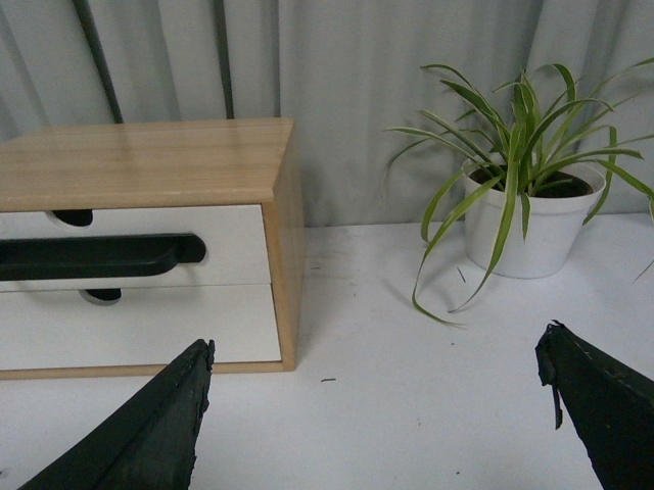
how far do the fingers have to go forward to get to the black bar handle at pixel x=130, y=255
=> 19.9 centimeters
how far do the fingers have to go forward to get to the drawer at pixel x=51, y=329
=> 21.9 centimeters
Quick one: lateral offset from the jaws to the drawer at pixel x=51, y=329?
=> Left by 27.2 centimeters
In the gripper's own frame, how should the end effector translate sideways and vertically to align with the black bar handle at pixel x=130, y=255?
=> Left by 16.5 centimeters; down by 9.5 centimeters
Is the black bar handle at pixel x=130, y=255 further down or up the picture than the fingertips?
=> Up
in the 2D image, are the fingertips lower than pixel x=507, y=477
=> No
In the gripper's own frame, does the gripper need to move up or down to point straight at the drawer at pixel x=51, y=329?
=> Down
